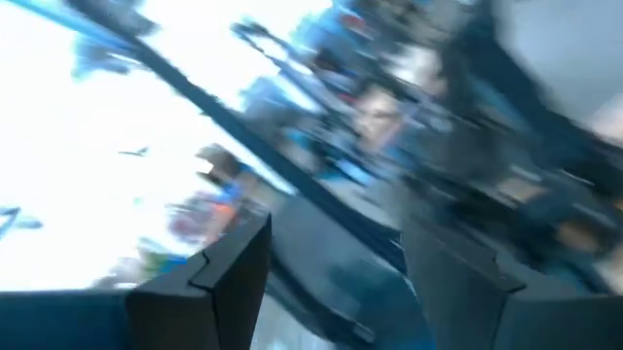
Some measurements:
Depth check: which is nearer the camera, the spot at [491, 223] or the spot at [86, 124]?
The spot at [491, 223]
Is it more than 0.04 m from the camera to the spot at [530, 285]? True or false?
True
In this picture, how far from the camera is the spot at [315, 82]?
3.00 m
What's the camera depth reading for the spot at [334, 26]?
3.03 m
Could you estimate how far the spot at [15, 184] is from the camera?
3.04 m
